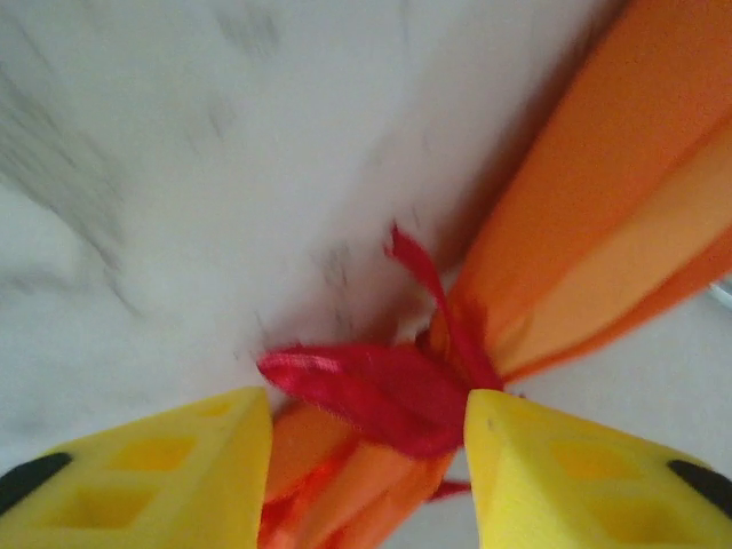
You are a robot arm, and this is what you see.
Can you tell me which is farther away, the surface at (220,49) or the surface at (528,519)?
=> the surface at (220,49)
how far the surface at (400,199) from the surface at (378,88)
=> ~0.050 m
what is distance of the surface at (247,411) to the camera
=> ~0.080 m
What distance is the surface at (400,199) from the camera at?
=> ~0.162 m
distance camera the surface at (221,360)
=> ~0.161 m
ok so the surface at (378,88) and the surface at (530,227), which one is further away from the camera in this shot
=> the surface at (530,227)
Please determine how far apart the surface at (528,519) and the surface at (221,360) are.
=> ~0.124 m
